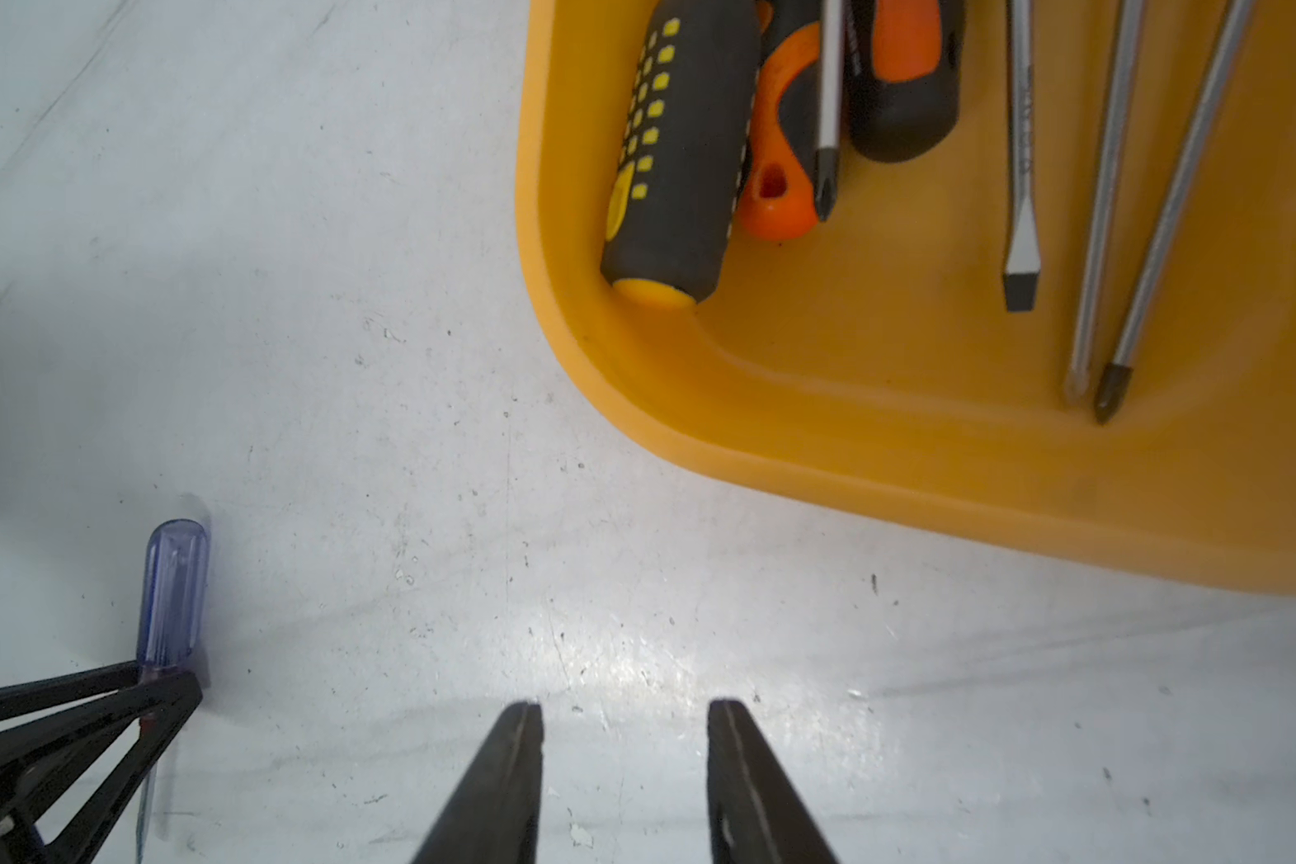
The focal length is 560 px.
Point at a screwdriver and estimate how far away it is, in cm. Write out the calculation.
Location: (685, 132)
Edge pixels: (630, 99), (749, 122)
Size in the image = √((749 − 630)² + (122 − 99)²) = 121 px
Actual size ≈ 2.6 cm
Distance = focal length × actual size / size in the image = 560 × 2.6 / 121 = 12.0 cm
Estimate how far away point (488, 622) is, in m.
0.196
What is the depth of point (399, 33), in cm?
19.5
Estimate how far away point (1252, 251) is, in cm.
11.7
